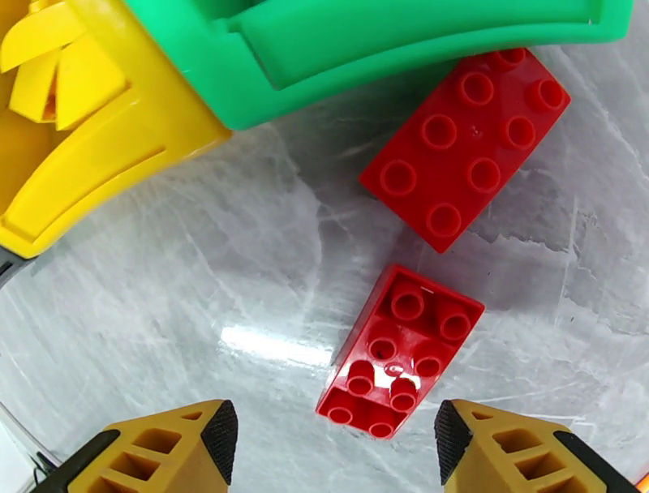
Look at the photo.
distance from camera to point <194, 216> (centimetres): 12.1
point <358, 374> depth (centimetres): 10.2
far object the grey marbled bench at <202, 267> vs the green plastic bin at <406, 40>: grey marbled bench
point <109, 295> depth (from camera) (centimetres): 14.1
